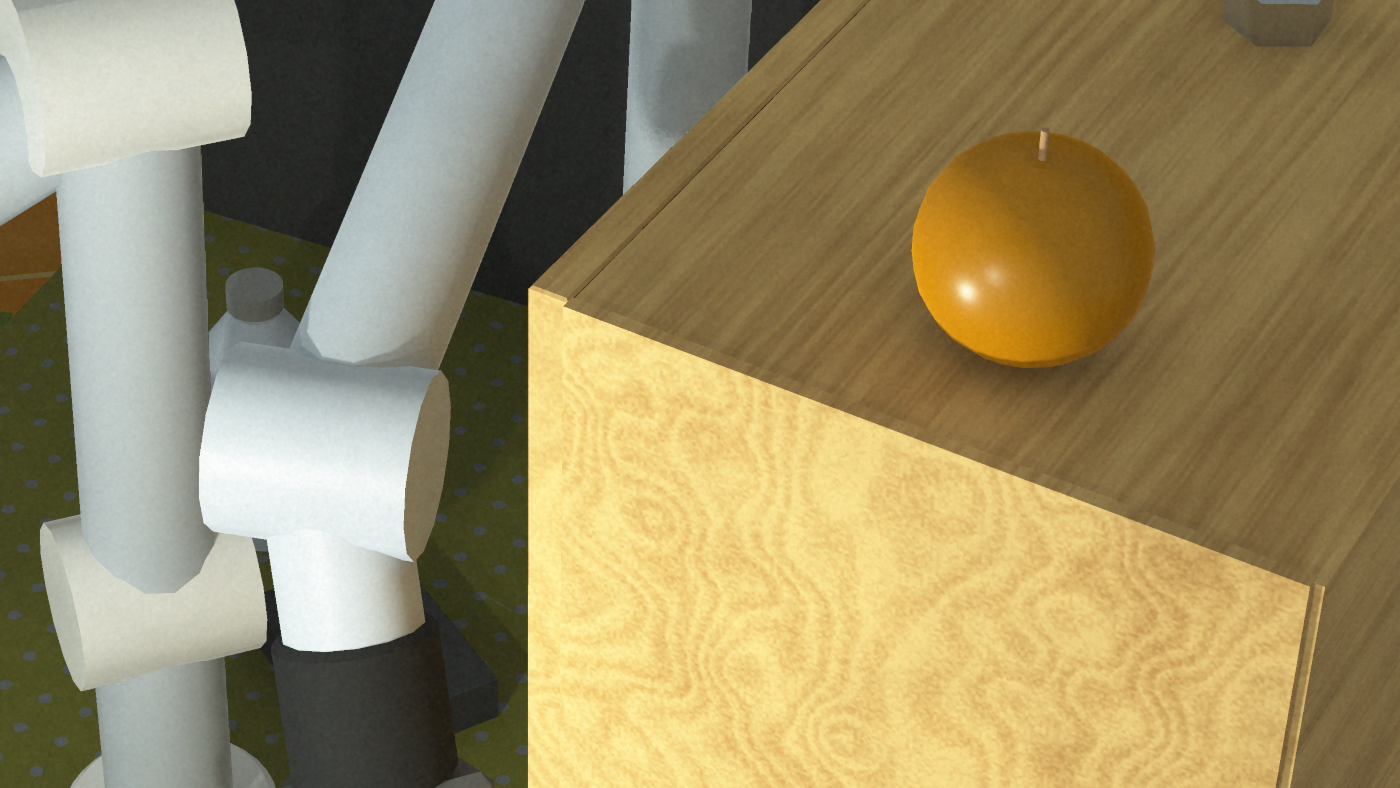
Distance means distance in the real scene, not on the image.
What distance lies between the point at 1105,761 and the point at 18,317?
3.954 ft

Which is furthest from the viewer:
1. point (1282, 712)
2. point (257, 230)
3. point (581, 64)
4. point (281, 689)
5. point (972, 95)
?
point (257, 230)

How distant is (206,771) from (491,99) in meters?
0.48

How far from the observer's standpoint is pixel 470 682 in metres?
1.97

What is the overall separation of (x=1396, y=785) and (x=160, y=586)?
675 mm

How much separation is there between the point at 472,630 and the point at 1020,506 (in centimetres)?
95.1

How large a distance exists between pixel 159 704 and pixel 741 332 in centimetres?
71.4

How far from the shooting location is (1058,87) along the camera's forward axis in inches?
49.85

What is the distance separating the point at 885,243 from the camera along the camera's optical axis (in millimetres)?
1197

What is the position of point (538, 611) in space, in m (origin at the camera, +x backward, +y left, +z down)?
(-1.256, 0.052, 0.071)

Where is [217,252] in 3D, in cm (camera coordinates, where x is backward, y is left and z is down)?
(-228.9, 28.6, -8.4)

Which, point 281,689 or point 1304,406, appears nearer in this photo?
point 1304,406

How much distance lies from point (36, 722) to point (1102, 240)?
3.279 feet

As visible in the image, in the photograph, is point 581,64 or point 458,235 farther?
point 581,64

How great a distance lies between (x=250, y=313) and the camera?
6.575 ft

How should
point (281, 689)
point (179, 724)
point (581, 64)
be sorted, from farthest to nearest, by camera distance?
point (581, 64) → point (179, 724) → point (281, 689)

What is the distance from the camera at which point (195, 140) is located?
1.59 metres

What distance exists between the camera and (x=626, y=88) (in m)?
2.13

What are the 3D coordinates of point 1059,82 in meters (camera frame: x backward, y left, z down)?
(-1.269, -0.118, -0.102)

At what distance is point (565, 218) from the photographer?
2.21 metres

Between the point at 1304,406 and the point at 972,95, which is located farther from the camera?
the point at 972,95

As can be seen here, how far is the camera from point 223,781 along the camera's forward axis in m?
1.86

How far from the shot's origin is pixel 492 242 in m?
2.24
